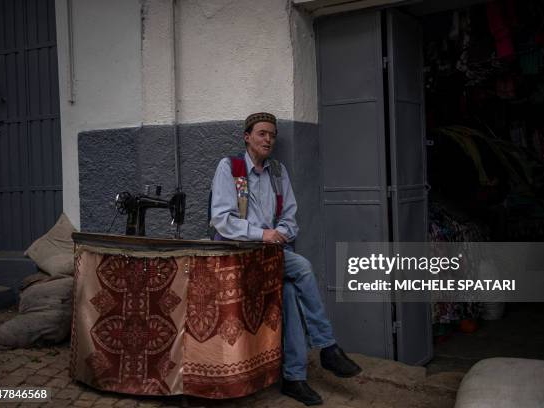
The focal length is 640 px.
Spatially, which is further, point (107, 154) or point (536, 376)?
point (107, 154)

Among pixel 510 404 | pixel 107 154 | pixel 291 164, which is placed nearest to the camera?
pixel 510 404

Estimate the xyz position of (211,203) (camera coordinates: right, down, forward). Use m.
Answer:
(-0.42, 0.00, 4.43)

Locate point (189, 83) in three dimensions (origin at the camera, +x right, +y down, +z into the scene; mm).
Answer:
(-719, -1051, 5550)

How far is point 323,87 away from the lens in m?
5.26

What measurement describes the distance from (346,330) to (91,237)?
220 cm

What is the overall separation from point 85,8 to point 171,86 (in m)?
1.33

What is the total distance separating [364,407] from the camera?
4.37 meters

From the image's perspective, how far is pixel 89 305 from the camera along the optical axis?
441 centimetres

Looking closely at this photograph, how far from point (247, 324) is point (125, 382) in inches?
37.2

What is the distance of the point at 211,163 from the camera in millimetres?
5410

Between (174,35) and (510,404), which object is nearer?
(510,404)

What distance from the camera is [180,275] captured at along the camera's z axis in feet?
13.4

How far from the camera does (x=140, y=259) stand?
4.21 metres

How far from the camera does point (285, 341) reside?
175 inches

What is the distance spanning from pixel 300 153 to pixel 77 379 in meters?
2.35

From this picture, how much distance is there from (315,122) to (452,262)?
2.17m

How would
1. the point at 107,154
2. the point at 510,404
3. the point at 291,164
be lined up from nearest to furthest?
the point at 510,404
the point at 291,164
the point at 107,154

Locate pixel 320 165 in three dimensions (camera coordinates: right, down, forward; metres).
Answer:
(0.40, -0.32, 5.30)

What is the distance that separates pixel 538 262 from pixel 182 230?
3.91 metres

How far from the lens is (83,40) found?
20.0 ft

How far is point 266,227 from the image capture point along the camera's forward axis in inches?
178
